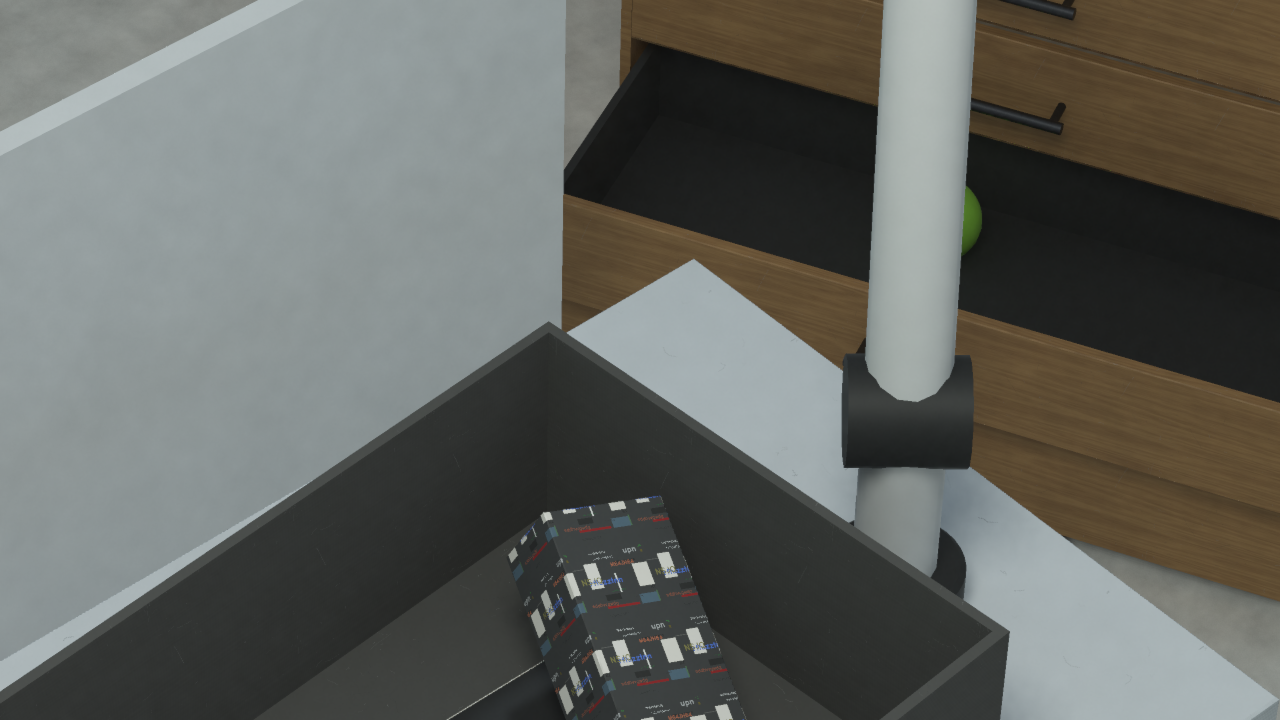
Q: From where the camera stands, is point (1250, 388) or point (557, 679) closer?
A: Point (557, 679)
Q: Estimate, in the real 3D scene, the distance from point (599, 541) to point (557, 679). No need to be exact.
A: Approximately 0.1 m
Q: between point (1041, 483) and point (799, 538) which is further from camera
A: Point (1041, 483)
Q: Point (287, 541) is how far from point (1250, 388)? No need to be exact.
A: Approximately 1.3 m
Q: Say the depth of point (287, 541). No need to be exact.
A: Approximately 2.9 m
